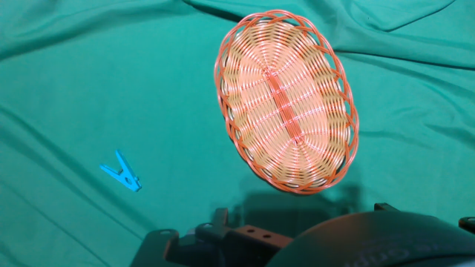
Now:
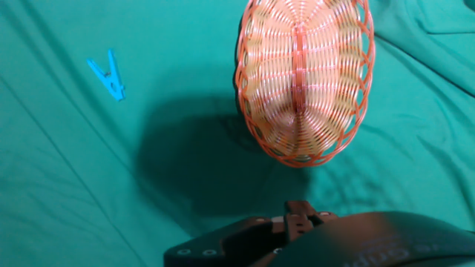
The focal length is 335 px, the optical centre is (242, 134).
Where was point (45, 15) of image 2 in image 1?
[58, 142]
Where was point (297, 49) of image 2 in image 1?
[274, 89]
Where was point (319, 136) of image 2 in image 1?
[327, 157]
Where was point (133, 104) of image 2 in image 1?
[150, 190]
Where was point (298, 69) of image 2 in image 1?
[283, 106]
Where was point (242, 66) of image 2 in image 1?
[230, 120]
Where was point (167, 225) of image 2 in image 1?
out of view
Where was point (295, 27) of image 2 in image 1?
[265, 72]
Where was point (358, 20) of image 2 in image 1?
[315, 45]
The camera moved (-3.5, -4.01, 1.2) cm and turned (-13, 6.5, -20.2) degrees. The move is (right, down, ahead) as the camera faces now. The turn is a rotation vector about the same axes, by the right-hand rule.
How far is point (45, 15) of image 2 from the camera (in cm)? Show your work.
In image 1: (58, 142)
Lens distortion: small
Corrected for the turn = (58, 142) rotated by (13, -6.5, 20.2) degrees = (20, -16)
Parallax in y = -16 − 15 = -31 px
Pixels from centre = -16 − 134 = -150 px
Depth = (focal length × move down − pixels from centre × move ahead) ÷ parallax = (335 × (-4.01) − (-150) × 1.2) ÷ (-31) = (-1343.35 − (-180)) ÷ (-31) = -1163.35 ÷ (-31) = 37.5 cm
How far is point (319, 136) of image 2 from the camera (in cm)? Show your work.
In image 1: (327, 157)
Lens distortion: small
Corrected for the turn = (327, 157) rotated by (13, -6.5, 20.2) degrees = (289, 103)
Parallax in y = 103 − 136 = -33 px
Pixels from centre = 103 − 134 = -31 px
Depth = (focal length × move down − pixels from centre × move ahead) ÷ parallax = (335 × (-4.01) − (-31) × 1.2) ÷ (-33) = (-1343.35 − (-37.2)) ÷ (-33) = -1306.15 ÷ (-33) = 39.6 cm
